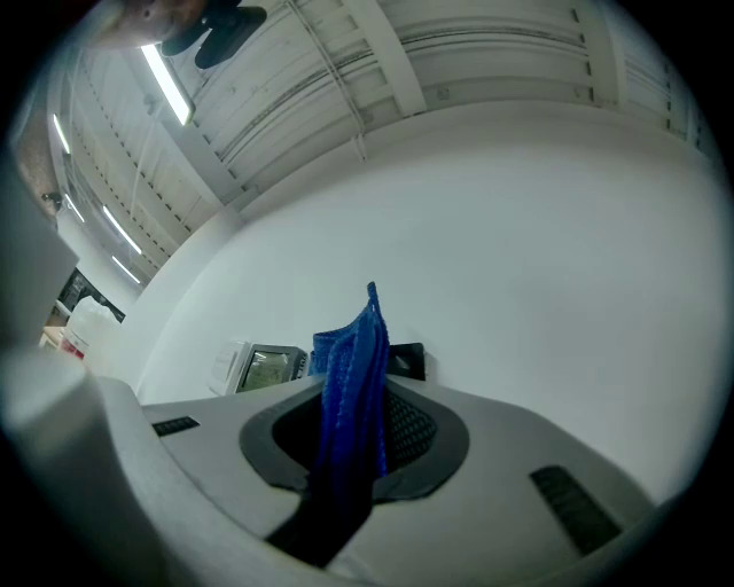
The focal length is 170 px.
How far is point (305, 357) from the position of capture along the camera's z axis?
165 mm

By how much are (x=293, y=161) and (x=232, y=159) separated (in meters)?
0.715

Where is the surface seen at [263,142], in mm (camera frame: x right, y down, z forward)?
(-956, -1357, 1158)

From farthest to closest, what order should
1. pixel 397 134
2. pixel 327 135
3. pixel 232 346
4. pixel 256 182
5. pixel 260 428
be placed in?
pixel 256 182 → pixel 327 135 → pixel 397 134 → pixel 232 346 → pixel 260 428

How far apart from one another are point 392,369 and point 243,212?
1.824m

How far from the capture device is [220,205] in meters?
1.295

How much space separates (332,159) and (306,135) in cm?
61.3

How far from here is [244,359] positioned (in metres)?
0.207

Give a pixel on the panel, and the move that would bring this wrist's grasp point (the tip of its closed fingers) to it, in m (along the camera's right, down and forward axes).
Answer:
(410, 360), offset (0.036, -0.006, 0.003)

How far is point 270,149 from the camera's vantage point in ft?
3.986

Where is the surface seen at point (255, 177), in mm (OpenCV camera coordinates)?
(-1159, -1171, 1419)

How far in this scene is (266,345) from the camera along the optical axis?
0.181 meters

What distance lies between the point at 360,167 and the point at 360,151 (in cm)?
23.5

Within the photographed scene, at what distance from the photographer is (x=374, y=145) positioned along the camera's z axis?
81.9cm

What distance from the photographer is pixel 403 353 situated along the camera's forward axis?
0.371 feet

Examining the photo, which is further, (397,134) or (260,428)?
(397,134)

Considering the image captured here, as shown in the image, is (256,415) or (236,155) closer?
(256,415)

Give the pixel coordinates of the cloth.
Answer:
(351, 401)

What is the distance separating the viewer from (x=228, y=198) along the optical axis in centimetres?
136.9
